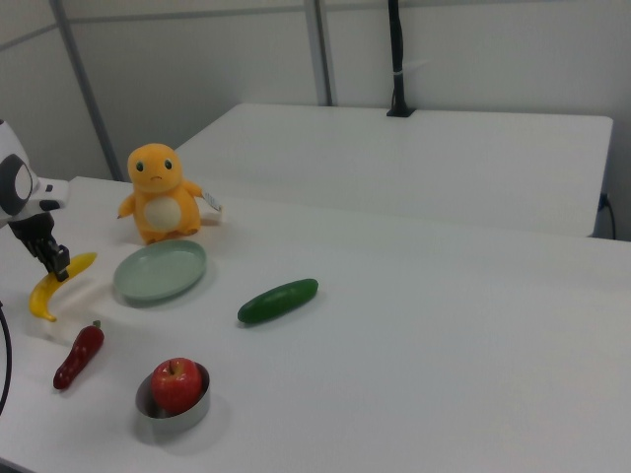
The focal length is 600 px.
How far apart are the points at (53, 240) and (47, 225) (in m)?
0.04
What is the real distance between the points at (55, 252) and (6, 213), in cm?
19.2
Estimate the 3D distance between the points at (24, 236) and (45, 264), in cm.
11.5
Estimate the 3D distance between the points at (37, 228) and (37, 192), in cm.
7.3
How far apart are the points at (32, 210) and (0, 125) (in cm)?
16.1
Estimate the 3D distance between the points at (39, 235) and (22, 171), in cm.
16.8
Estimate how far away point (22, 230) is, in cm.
110.6
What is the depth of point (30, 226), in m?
1.10
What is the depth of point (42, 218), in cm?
111.8
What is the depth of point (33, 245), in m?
1.17
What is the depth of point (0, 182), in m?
0.95
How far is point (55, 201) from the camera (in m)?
1.09
